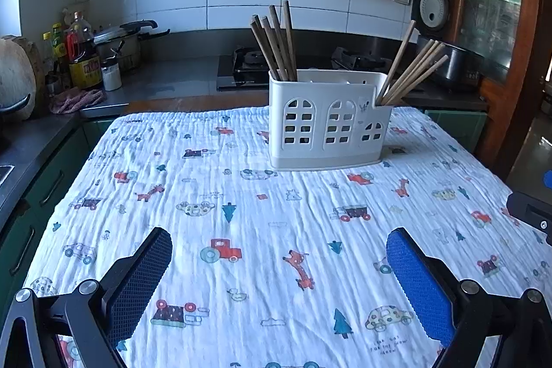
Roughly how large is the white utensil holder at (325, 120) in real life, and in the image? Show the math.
Actual span ≈ 15.5 cm
Opposite edges: (330, 70), (330, 168)
Span in the image = 168 - 70 = 98 px
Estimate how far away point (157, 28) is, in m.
1.005
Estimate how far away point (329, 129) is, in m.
0.382
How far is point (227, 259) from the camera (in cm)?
26.9
